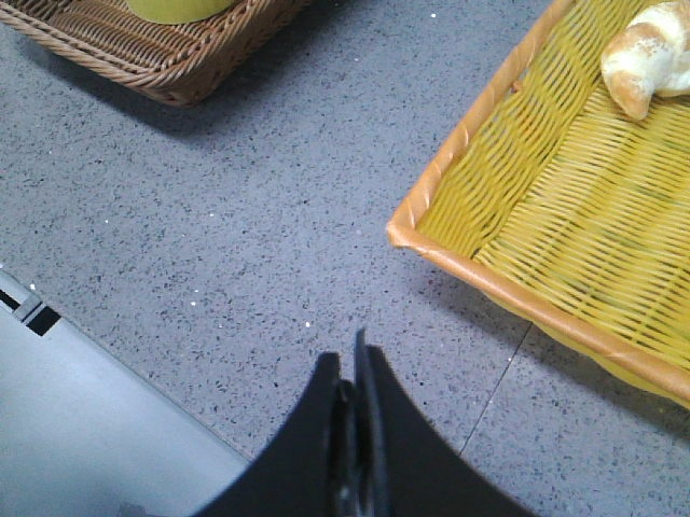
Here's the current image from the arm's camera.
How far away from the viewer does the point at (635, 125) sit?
36.9 centimetres.

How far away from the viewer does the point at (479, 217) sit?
30.7 centimetres.

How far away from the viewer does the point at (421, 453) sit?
7.4 centimetres.

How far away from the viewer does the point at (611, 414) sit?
27.8 centimetres.

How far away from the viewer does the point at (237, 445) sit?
28.3 centimetres.

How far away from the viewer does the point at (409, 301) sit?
32.0 centimetres.

